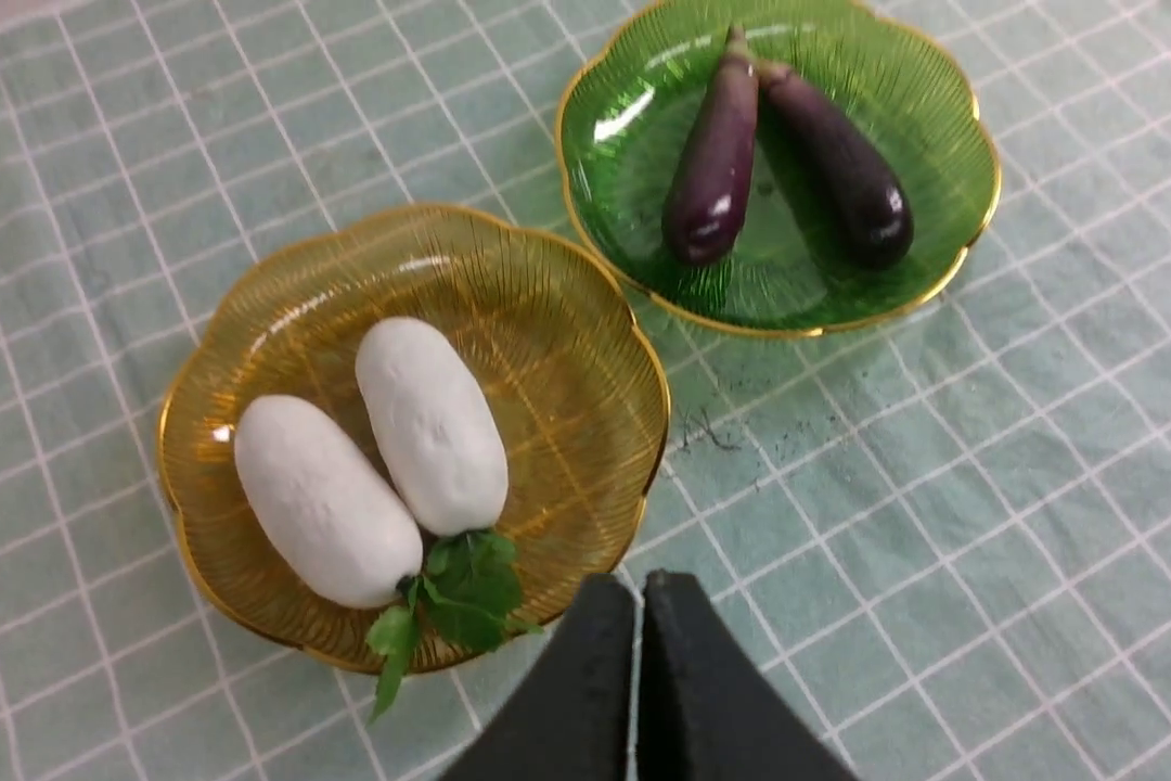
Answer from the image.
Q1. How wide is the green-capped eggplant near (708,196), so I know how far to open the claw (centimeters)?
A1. 4 centimeters

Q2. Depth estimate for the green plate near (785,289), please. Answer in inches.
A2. 22 inches

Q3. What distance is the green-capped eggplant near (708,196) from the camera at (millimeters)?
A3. 530 millimeters

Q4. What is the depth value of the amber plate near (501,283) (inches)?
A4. 22 inches

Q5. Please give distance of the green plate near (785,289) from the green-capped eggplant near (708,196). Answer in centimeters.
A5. 7 centimeters

